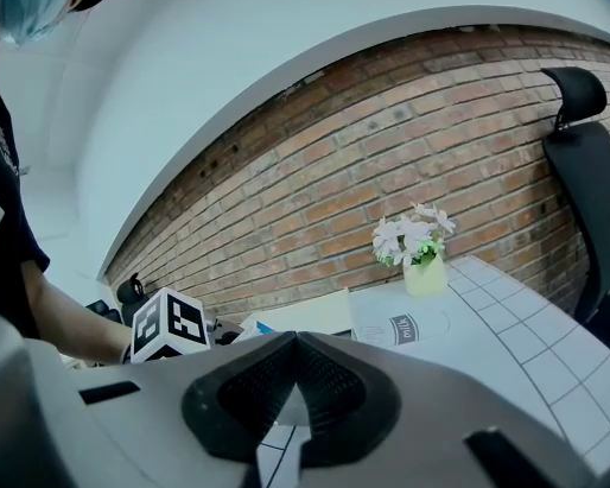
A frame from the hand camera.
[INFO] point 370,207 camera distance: 506 millimetres.
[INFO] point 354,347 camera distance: 87 millimetres.
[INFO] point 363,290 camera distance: 541 millimetres.
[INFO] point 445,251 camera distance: 459 millimetres.
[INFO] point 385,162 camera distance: 469 millimetres.
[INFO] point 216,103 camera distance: 443 millimetres.
